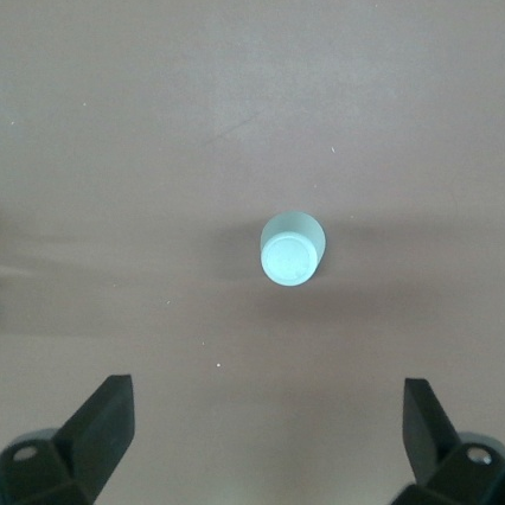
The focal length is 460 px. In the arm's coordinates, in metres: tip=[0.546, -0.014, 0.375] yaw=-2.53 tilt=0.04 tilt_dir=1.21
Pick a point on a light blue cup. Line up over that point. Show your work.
Light blue cup: at (292, 235)
Spot straight below the gripper: (299, 242)
Error right in the image ≈ -0.008 m
Error up in the image ≈ 0.007 m
Image right, in the arm's axes = (cos(yaw), sin(yaw)) = (cos(-2.53), sin(-2.53)) = (-0.819, -0.574)
Image up, in the arm's axes = (-sin(yaw), cos(yaw)) = (0.574, -0.819)
Move = error right × image right + error up × image up = -0.008 × (-0.819, -0.574) + 0.007 × (0.574, -0.819) = (0.011, -0.001) m
Target = tip + move = (0.546, -0.014) + (0.011, -0.001) = (0.557, -0.015) m
Length of the move = √(0.011² + (-0.001)²) = 0.011 m
Lined up before moving (within 0.02 m)? 0.011 < 0.02, so yes
